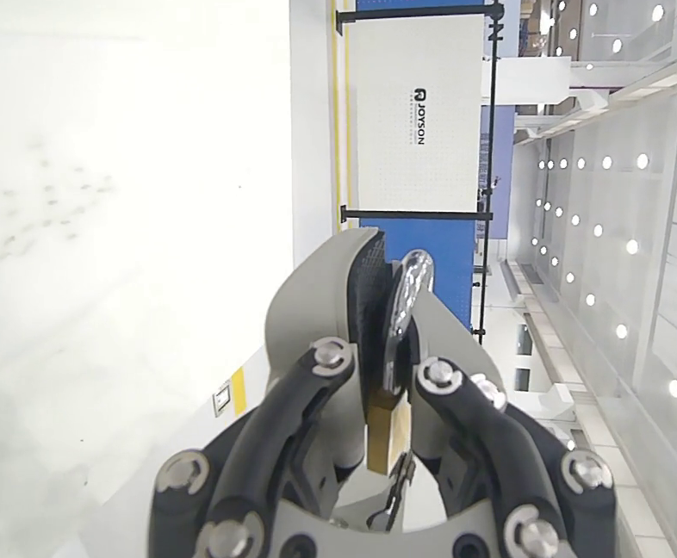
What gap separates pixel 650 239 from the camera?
735.4 cm

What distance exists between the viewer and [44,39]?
0.29 metres

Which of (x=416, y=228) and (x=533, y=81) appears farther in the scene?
(x=533, y=81)

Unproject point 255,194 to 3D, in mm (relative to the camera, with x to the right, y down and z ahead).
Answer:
(-121, -125, 622)

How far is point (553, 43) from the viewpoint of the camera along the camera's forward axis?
28.889ft

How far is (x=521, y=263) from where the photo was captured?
412.30 inches

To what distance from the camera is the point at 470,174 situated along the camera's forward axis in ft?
9.50

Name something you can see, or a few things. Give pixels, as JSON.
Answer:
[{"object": "polished steel shackle", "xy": [408, 288]}]

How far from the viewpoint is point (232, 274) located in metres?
0.59

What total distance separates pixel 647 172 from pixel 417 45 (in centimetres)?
739.2

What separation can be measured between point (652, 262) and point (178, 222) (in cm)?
923.5

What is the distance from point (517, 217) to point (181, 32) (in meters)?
10.89

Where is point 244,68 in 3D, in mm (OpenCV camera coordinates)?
(-125, -278, 550)

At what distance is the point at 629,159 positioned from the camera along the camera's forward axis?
311.24 inches

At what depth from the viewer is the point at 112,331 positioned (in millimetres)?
392

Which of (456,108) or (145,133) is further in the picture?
(456,108)

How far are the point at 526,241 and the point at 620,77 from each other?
4.34 metres
